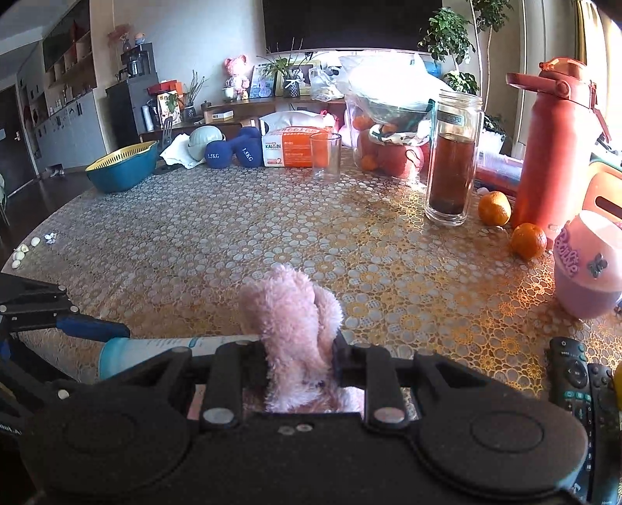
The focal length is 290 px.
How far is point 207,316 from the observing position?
0.834 ft

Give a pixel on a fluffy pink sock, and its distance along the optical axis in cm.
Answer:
(294, 315), 10.4 cm

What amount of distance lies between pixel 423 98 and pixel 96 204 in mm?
688

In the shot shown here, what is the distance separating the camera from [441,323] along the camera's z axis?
0.755ft

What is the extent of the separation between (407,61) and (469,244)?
1665 mm

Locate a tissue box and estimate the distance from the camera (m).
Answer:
(287, 149), 0.518 m

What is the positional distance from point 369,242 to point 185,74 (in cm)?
260.1

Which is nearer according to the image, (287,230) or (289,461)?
(289,461)

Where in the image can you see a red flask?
(551, 143)

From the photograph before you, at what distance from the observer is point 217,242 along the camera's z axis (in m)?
0.349

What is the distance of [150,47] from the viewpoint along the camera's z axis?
1861mm

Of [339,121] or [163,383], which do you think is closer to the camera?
[163,383]

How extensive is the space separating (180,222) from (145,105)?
247.5cm

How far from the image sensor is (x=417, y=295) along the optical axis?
0.851ft

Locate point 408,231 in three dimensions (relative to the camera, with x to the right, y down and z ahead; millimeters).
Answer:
(130, -42, 349)

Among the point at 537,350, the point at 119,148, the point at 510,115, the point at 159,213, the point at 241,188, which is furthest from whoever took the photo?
the point at 119,148

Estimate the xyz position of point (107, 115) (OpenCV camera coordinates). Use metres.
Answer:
(-2.091, -1.572, 2.232)

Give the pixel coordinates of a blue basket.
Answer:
(122, 166)

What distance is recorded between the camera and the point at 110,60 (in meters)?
1.937

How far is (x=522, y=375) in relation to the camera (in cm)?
17.5

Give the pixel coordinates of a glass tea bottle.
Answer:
(451,155)

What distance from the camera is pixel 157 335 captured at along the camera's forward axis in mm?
236

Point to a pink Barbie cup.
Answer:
(586, 264)
